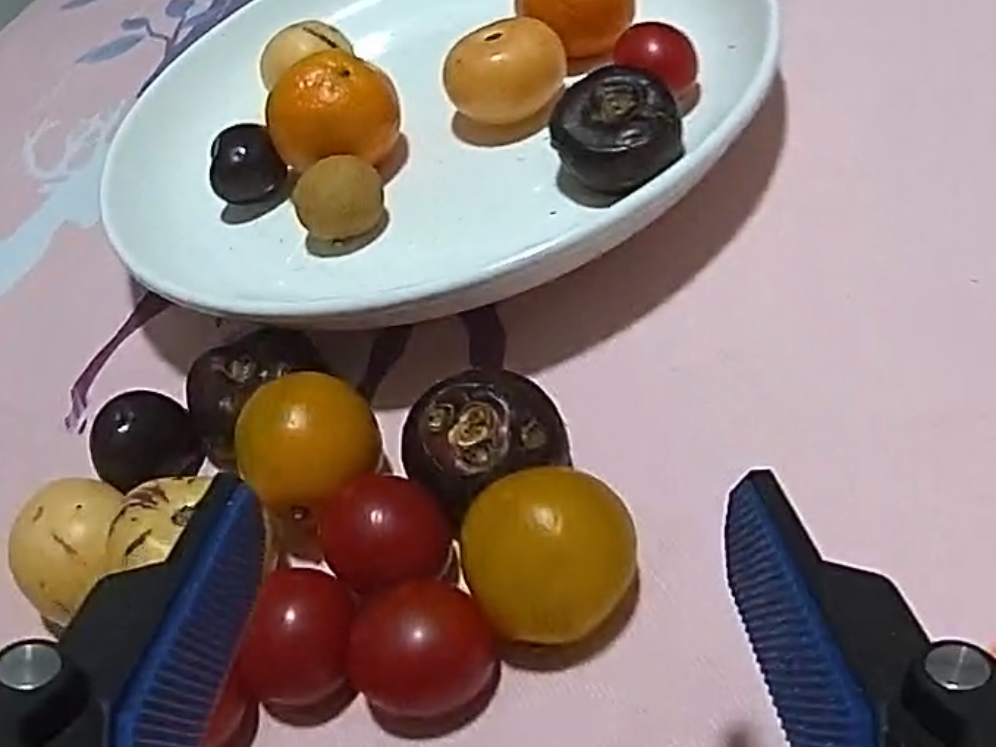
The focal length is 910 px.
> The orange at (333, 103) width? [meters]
Roughly 0.047 m.
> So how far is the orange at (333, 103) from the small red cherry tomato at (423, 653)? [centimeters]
19.0 cm or so.
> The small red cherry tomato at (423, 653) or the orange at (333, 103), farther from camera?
It would be the orange.
